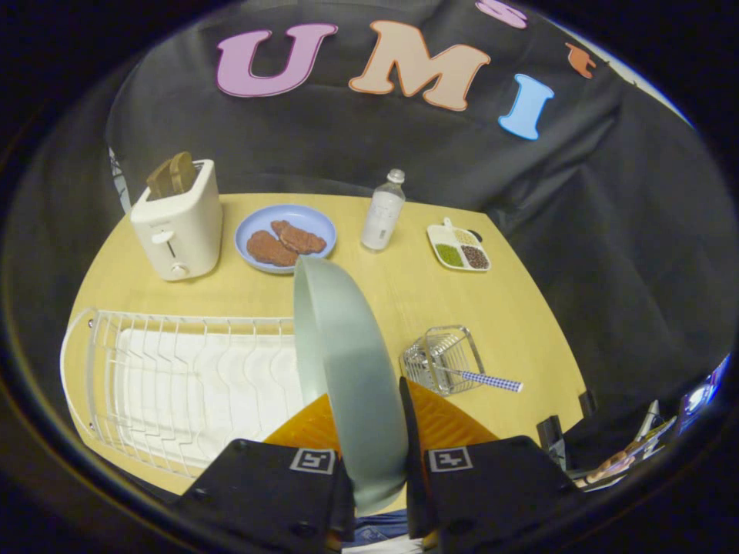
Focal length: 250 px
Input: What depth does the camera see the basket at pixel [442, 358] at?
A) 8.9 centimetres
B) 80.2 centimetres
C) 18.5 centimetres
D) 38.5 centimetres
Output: D
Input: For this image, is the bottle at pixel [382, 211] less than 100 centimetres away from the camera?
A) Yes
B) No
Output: A
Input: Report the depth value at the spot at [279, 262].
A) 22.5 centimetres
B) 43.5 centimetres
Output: B
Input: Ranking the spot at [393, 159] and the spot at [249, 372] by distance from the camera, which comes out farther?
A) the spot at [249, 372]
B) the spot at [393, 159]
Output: B
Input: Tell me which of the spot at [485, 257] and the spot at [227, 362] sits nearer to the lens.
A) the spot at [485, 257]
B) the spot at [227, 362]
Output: B
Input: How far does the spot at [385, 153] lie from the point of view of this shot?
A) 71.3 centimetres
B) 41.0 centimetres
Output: A
